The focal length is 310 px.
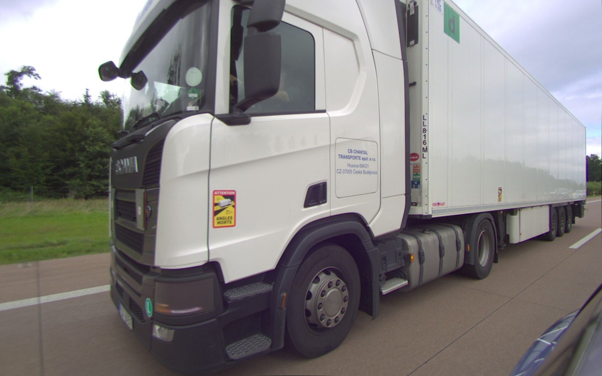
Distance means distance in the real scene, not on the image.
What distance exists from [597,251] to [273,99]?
8.88 metres

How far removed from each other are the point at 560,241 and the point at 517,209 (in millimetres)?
3758

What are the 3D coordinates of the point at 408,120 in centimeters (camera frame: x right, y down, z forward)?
(129, -72, 361)

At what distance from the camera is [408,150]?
3.63 m

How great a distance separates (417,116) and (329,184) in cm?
170

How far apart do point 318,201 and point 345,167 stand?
0.45m

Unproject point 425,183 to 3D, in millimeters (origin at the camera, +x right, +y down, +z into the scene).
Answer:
(1533, -16, 3712)

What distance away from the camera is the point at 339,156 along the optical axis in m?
2.89

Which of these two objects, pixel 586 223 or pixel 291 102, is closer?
pixel 291 102

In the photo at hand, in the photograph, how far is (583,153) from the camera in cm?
1142

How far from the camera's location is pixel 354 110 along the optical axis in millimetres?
3007

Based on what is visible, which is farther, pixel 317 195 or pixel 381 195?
pixel 381 195

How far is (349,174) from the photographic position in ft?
9.75

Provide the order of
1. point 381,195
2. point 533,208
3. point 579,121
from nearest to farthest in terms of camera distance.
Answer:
point 381,195
point 533,208
point 579,121

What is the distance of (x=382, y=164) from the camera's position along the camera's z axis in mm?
3290

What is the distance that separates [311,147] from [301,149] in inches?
4.0

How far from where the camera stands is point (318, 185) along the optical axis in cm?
274

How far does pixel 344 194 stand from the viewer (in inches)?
113

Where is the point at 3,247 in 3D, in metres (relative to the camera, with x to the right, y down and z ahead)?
(-7.20, 1.50, 7.64)

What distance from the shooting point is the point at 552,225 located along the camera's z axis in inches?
333

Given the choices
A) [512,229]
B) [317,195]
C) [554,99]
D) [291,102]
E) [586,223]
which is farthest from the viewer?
[586,223]

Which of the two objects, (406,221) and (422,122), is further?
(406,221)

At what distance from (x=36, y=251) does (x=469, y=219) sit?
8.61 m
